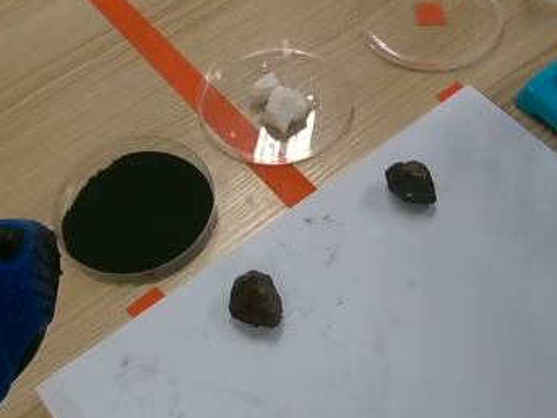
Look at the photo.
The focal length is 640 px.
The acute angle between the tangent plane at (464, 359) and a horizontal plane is 1 degree.
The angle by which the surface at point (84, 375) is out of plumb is 90 degrees.
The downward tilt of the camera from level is 57 degrees.
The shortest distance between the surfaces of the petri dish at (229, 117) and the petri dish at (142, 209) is 1.7 cm.
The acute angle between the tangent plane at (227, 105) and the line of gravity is 89 degrees.
